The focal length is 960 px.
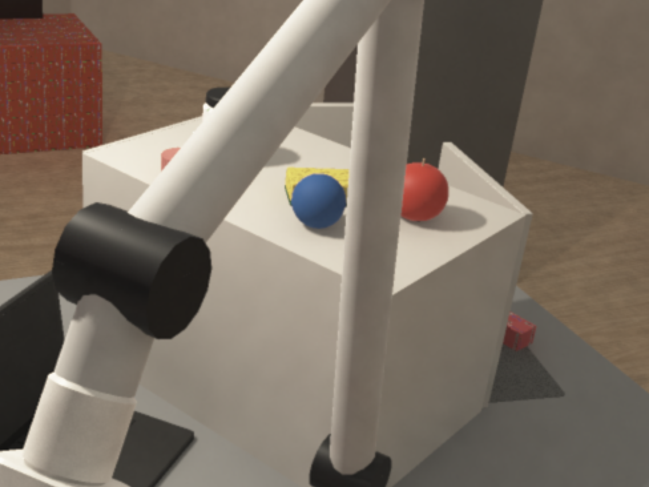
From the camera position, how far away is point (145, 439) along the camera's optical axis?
1265 millimetres

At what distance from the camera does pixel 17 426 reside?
124.1cm

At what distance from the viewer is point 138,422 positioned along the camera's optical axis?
4.249 ft

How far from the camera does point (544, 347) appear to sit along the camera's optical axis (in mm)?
1602

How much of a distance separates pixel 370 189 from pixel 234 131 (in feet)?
0.796

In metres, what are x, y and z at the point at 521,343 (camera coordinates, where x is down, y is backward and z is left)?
(0.165, -1.582, -0.324)

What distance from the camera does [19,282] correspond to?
5.272 ft

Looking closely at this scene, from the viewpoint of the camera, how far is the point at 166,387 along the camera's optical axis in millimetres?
1351

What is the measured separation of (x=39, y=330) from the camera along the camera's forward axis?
1253 millimetres

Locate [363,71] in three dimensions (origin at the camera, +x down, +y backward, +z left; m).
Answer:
(-0.135, -0.761, -0.031)

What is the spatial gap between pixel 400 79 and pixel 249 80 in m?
0.184

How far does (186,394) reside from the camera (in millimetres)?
1327

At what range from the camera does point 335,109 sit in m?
1.592

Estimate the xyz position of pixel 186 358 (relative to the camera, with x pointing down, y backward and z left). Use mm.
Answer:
(157, -1302, 188)
